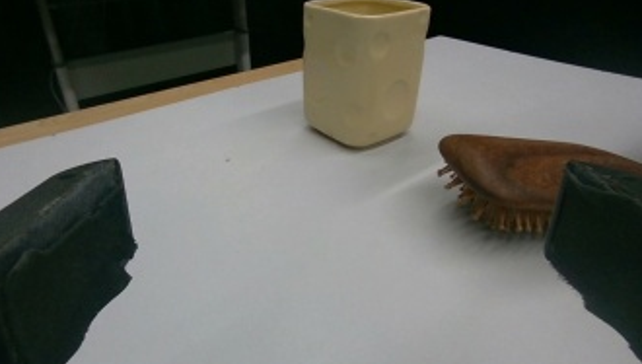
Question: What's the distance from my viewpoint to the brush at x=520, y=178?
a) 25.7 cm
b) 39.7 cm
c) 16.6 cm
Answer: a

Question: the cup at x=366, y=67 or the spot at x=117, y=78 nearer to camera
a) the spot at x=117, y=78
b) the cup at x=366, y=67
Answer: b

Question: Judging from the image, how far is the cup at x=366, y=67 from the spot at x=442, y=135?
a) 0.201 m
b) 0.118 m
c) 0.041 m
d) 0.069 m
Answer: b

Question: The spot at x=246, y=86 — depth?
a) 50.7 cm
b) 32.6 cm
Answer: a

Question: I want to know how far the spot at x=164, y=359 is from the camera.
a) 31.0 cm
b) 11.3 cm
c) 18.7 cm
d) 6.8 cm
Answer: c

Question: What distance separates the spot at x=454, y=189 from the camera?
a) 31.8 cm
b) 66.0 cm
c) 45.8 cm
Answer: a

